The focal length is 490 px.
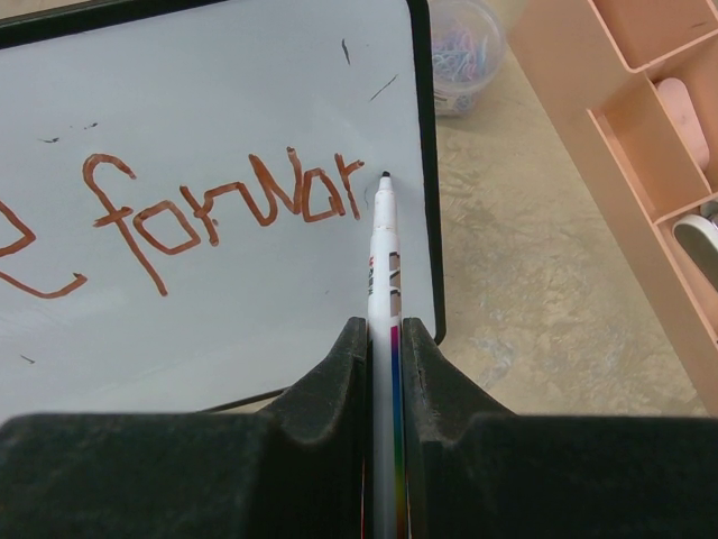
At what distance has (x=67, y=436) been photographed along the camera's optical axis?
0.034m

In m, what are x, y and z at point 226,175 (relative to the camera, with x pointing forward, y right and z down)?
(0.174, -0.046, -0.033)

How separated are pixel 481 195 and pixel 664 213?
117mm

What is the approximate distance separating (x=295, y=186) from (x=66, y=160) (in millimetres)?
73

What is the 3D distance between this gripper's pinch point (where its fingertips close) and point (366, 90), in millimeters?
76

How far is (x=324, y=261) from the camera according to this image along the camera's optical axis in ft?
0.696

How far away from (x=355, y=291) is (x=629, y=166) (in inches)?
8.53

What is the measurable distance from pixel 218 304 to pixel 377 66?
12.4 cm

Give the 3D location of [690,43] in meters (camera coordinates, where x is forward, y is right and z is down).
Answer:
(0.248, 0.177, -0.121)

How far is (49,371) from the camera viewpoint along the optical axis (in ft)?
0.766

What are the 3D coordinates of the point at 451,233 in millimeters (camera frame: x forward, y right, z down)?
(324, 62, -24)

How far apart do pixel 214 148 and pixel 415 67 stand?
0.071 m

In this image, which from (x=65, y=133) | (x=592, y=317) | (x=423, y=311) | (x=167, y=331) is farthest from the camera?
(x=592, y=317)

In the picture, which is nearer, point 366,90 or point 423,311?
point 366,90

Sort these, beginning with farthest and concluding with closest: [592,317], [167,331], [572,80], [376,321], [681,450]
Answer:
[592,317], [572,80], [167,331], [376,321], [681,450]

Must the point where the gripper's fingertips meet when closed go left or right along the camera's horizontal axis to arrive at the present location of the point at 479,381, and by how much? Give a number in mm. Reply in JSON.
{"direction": "right", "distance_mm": 71}

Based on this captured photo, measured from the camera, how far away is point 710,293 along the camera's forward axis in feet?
0.968

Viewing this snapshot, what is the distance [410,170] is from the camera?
0.184 meters

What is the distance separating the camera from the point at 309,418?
0.245 ft

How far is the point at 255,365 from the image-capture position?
10.16 inches

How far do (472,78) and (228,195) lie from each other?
0.180 m

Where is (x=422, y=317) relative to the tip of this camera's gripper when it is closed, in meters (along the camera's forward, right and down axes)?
(0.104, 0.025, 0.007)

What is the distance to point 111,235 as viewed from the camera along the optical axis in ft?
0.604

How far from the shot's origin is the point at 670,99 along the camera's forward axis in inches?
11.10

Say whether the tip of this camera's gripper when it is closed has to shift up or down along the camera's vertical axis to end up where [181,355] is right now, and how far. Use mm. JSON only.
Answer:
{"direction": "down", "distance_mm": 24}

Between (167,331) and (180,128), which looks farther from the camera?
(167,331)

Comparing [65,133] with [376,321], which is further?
[65,133]
